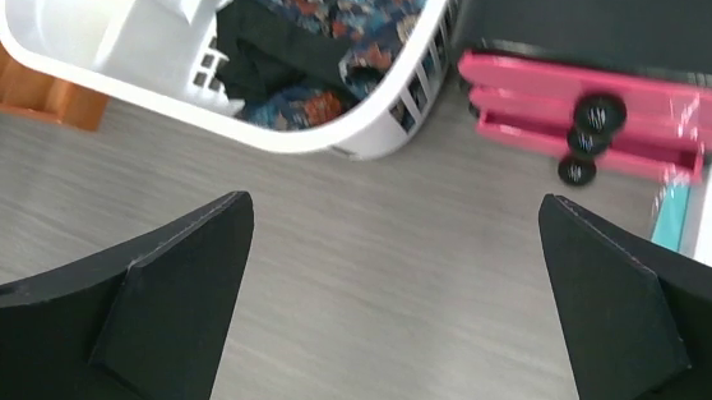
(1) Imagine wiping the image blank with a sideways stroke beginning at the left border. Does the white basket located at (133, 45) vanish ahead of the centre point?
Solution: yes
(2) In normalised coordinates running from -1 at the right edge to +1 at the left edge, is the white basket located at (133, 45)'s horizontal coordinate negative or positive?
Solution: positive
